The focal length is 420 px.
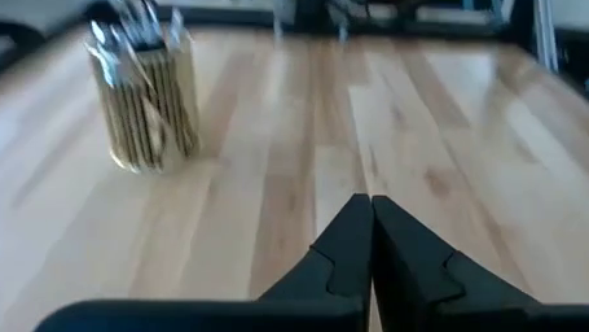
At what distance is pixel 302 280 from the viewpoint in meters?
0.06

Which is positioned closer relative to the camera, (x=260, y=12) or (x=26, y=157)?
(x=26, y=157)

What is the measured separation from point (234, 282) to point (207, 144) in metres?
0.17

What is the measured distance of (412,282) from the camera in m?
0.07

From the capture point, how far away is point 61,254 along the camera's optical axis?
0.30m

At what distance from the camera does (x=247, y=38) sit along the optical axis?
0.66 m

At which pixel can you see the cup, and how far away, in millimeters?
[148, 96], 343 millimeters

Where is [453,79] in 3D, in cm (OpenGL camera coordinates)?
(21.2, 11.5, -53.4)

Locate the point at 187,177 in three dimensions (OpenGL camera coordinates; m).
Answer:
(-0.090, -0.009, -0.368)

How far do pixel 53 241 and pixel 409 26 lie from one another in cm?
59.1

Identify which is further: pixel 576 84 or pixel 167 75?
pixel 576 84

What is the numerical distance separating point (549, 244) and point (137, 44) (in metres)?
0.35

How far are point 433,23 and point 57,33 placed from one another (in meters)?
0.58

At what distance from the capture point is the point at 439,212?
0.33 m

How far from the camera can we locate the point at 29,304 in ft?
0.88

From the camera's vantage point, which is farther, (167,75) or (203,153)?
(203,153)

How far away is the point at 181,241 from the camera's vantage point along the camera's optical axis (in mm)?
306

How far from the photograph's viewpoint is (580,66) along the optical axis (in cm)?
71.7
